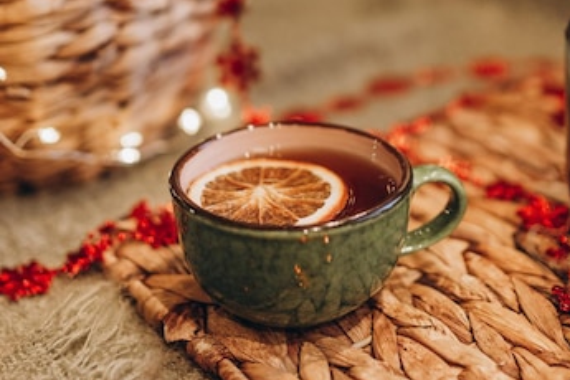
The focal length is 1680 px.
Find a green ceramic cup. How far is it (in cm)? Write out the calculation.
Location: (309, 251)
Endpoints: (184, 245), (465, 202)
Apparent size = √((465 − 184)² + (245 − 202)²) = 284 px
Actual size ≈ 11.0 cm
Depth = focal length × actual size ÷ apparent size = 1680 × 11.0 ÷ 284 = 65.1 cm
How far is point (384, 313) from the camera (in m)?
0.688
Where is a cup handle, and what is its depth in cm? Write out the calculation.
Location: (441, 215)
Endpoints: (423, 248), (445, 169)
Apparent size = √((445 − 423)² + (248 − 169)²) = 82 px
Actual size ≈ 3.4 cm
Depth = focal length × actual size ÷ apparent size = 1680 × 3.4 ÷ 82 = 69.7 cm
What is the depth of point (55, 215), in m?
0.789
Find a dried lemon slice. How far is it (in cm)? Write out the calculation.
Location: (271, 192)
Endpoints: (190, 189), (347, 195)
Apparent size = √((347 − 190)² + (195 − 189)²) = 157 px
Actual size ≈ 6.4 cm
Depth = focal length × actual size ÷ apparent size = 1680 × 6.4 ÷ 157 = 68.5 cm
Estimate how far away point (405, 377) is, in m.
0.652
